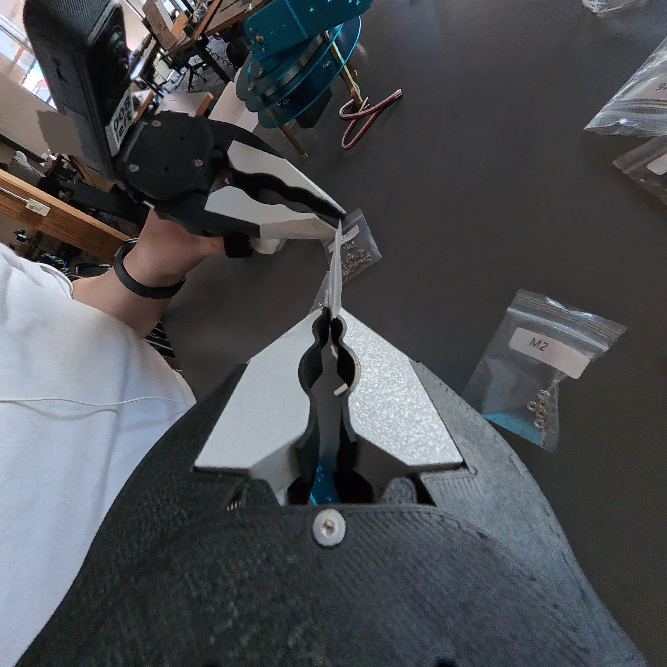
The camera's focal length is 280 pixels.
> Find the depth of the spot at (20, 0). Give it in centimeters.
384.5
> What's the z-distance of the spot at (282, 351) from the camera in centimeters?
10.2
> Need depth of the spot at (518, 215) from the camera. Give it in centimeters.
15.5
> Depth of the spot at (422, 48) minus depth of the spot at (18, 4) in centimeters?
-382.8
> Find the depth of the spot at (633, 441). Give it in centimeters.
10.5
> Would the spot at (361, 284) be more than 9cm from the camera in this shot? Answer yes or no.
Yes.
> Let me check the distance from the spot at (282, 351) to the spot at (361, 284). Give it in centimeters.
11.6
